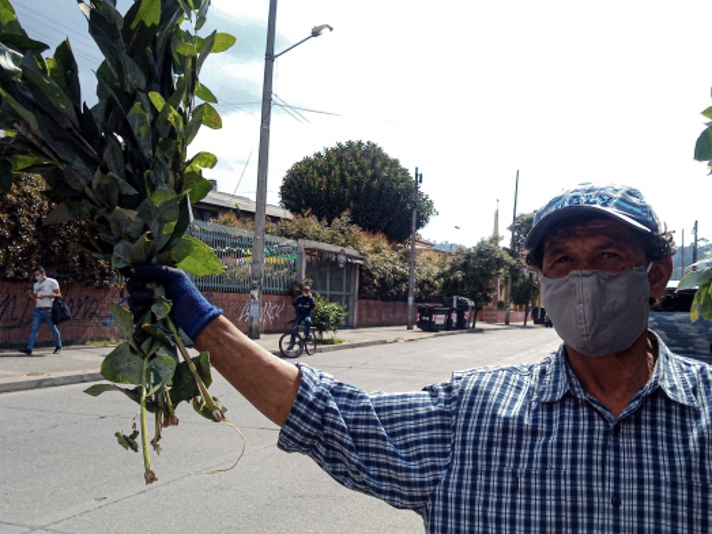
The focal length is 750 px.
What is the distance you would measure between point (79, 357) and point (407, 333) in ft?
53.7

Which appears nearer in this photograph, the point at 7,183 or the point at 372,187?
the point at 7,183

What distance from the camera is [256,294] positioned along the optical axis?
63.8 feet

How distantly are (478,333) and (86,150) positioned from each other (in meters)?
32.0

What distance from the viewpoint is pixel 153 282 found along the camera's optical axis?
1638mm

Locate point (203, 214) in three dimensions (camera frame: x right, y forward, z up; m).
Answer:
(-6.73, 34.05, 2.31)

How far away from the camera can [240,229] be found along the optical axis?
22.2 meters

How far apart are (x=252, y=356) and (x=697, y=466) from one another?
970 millimetres

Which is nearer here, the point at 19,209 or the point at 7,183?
the point at 7,183

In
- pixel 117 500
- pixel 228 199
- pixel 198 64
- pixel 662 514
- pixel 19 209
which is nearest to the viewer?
pixel 662 514

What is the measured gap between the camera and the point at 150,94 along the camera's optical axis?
5.08ft

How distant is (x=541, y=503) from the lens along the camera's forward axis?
148 cm

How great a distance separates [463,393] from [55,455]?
6.20 m

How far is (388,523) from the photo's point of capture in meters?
5.20

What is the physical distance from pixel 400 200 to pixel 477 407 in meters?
43.4

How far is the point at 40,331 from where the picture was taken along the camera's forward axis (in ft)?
55.3

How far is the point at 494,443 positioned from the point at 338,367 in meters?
14.2

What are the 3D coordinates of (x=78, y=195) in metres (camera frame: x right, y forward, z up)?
(-0.58, 1.63, 0.15)

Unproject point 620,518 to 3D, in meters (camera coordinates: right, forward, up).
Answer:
(0.51, 1.42, -0.49)

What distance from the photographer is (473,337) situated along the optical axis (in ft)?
95.5

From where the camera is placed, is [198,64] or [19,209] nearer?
[198,64]

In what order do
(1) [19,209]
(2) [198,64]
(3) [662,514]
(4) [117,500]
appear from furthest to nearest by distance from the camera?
(1) [19,209]
(4) [117,500]
(2) [198,64]
(3) [662,514]

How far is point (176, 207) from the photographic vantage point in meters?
1.57
